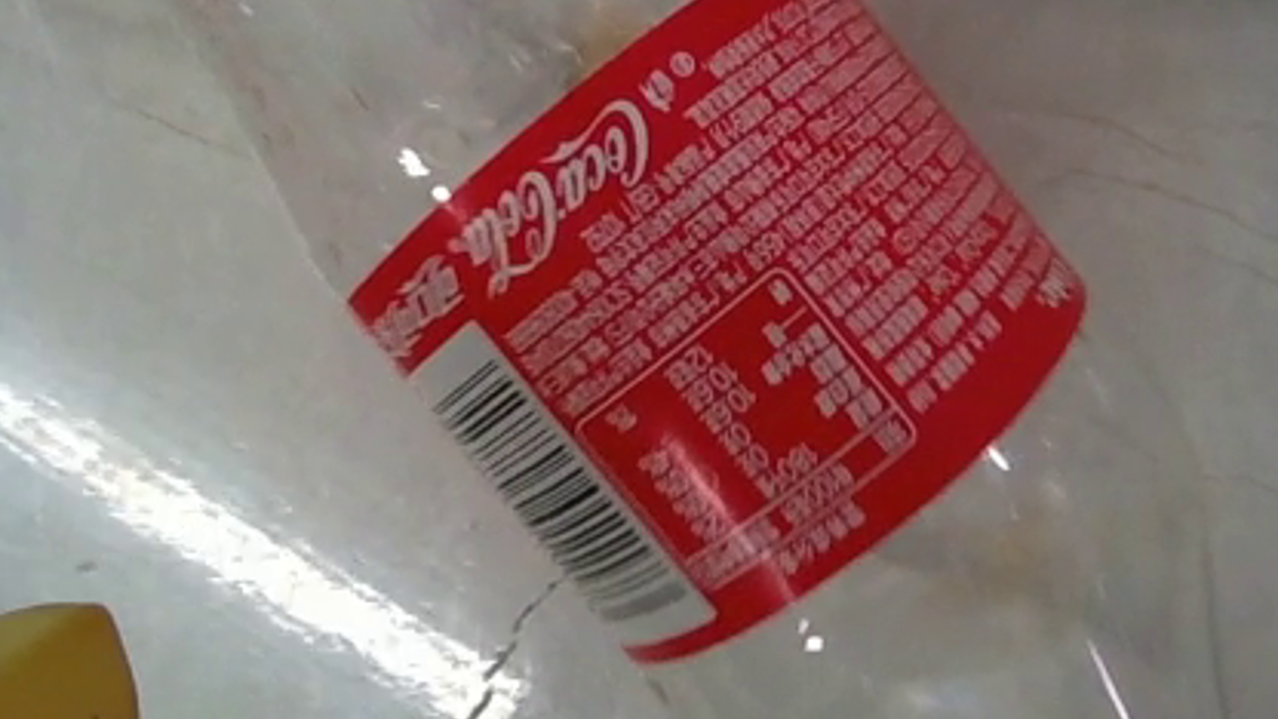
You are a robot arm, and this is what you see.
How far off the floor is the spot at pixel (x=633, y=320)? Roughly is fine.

62mm

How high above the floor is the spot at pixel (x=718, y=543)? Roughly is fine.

61mm

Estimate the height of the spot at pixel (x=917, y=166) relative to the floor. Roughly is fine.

50mm

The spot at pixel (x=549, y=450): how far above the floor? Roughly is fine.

58mm

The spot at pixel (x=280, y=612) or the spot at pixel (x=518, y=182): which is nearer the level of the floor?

the spot at pixel (x=280, y=612)

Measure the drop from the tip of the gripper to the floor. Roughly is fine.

72mm

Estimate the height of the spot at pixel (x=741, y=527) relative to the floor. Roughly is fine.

62mm

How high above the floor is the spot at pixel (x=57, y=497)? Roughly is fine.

0mm

